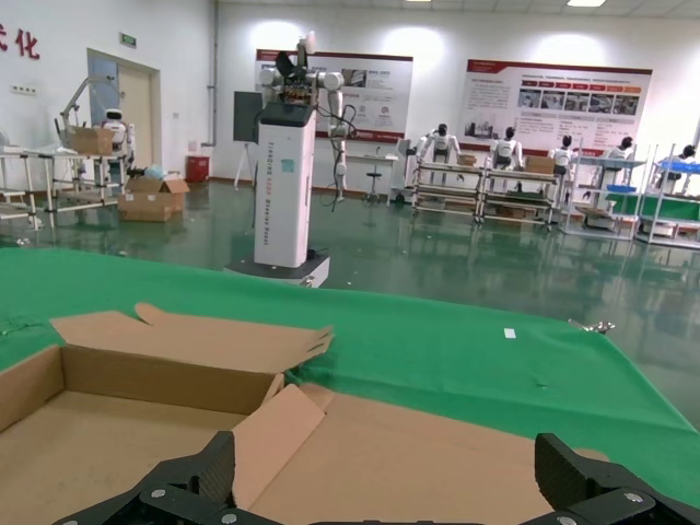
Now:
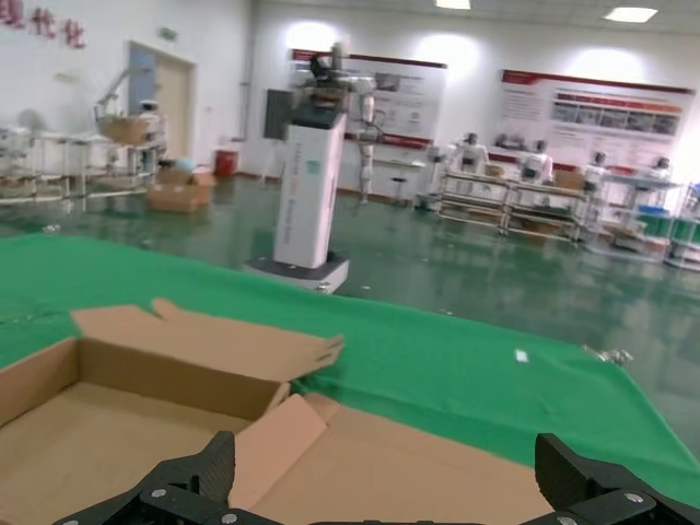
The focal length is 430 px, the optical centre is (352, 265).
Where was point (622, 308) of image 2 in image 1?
[600, 286]
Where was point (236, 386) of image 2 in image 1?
[229, 382]
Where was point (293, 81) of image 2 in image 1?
[261, 81]
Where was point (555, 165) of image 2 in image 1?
[524, 151]
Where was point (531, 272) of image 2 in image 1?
[509, 257]
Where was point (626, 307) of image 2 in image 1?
[603, 285]
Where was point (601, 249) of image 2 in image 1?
[574, 230]
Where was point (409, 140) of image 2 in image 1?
[381, 134]
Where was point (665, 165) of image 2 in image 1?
[629, 144]
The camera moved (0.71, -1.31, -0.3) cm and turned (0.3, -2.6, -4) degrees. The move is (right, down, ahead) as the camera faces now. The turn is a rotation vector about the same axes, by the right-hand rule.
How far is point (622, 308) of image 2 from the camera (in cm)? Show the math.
Match in image 1: (600, 286)
Lens distortion: small
Without the rotation = (600, 286) rotated by (-0.3, 2.6, 4) degrees = (625, 307)
Parallax in x = 625 − 622 = 3 px, too small to triangulate
Depth ≈ 346.6 cm
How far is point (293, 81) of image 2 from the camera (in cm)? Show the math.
Match in image 1: (261, 81)
Lens distortion: small
Without the rotation = (261, 81) rotated by (-0.3, 2.6, 4) degrees = (294, 80)
Parallax in x = 294 − 293 = 1 px, too small to triangulate
Depth ≈ 674.9 cm
